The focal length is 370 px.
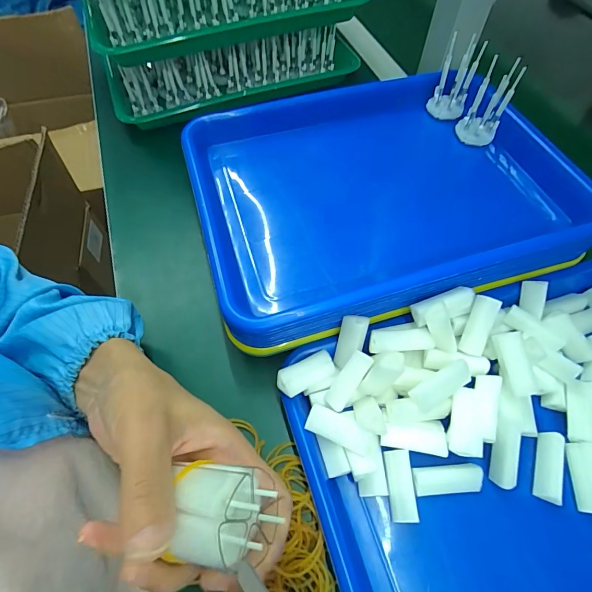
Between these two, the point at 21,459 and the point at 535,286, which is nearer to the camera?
the point at 21,459

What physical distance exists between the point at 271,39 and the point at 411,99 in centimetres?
20.2

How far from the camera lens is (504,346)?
276mm

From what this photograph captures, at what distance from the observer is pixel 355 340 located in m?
0.279

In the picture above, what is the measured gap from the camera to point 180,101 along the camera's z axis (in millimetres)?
486

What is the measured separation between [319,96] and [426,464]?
1.185ft

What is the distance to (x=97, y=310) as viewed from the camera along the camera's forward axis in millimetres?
261

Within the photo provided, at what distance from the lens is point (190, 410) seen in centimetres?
19.7

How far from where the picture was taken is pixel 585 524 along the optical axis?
257mm

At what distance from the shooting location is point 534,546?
0.836 feet

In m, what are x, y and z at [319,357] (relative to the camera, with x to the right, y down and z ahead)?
(0.018, 0.048, 0.285)

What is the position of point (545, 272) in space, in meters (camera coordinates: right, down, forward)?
(0.220, -0.021, 0.329)

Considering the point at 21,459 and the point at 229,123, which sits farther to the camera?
the point at 229,123

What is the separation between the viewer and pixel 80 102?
0.888m

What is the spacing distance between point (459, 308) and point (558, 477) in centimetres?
13.3

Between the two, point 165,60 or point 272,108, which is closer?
point 272,108

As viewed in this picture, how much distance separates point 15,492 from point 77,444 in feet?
0.143

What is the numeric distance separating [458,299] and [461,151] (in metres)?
0.200

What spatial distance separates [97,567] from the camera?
0.214 m

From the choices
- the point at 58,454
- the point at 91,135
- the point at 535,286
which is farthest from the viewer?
the point at 91,135

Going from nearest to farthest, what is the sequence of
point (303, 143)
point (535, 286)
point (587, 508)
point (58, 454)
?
1. point (58, 454)
2. point (587, 508)
3. point (535, 286)
4. point (303, 143)

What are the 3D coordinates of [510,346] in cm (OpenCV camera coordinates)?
(15.8, 3.7, 27.4)

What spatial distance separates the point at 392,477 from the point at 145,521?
0.599 feet
